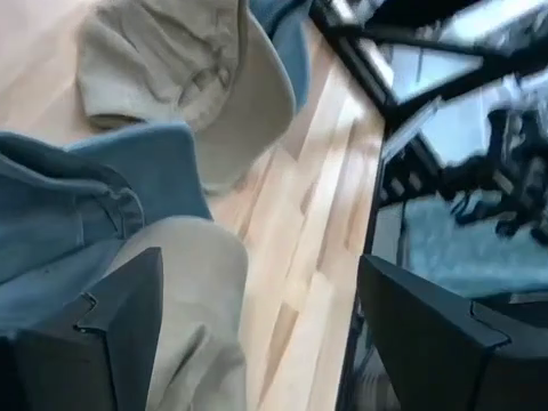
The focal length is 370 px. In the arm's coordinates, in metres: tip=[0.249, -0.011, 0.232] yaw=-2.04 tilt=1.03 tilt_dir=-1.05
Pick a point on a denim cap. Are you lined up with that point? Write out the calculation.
Denim cap: at (23, 210)
Where the gripper would land if lowered straight down: (42, 340)
Offset right in the picture ≈ -0.039 m
Offset up in the picture ≈ 0.086 m
Picture right, in the arm's axes = (cos(yaw), sin(yaw)) = (cos(-2.04), sin(-2.04)) = (-0.452, -0.892)
Picture up, in the arm's axes = (-sin(yaw), cos(yaw)) = (0.892, -0.452)
Move = offset right · picture right + offset up · picture up = -0.039 · (-0.452, -0.892) + 0.086 · (0.892, -0.452) = (0.094, -0.004) m
New position = tip + move = (0.249, -0.011) + (0.094, -0.004) = (0.343, -0.015) m
Length of the move = √(0.094² + (-0.004)²) = 0.094 m
Lined up (within 0.02 m)? 0.094 ≥ 0.02, so no
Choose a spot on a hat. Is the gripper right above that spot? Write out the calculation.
Hat: at (180, 63)
Where the gripper would land if lowered straight down: (42, 340)
Offset right in the picture ≈ 0.065 m
Offset up in the picture ≈ 0.290 m
Picture right, in the arm's axes = (cos(yaw), sin(yaw)) = (cos(-2.04), sin(-2.04)) = (-0.452, -0.892)
Picture up, in the arm's axes = (-sin(yaw), cos(yaw)) = (0.892, -0.452)
Move = offset right · picture right + offset up · picture up = 0.065 · (-0.452, -0.892) + 0.290 · (0.892, -0.452) = (0.229, -0.189) m
New position = tip + move = (0.249, -0.011) + (0.229, -0.189) = (0.478, -0.200) m
Length of the move = √(0.229² + (-0.189)²) = 0.297 m
Lined up (within 0.02 m)? 0.297 ≥ 0.02, so no
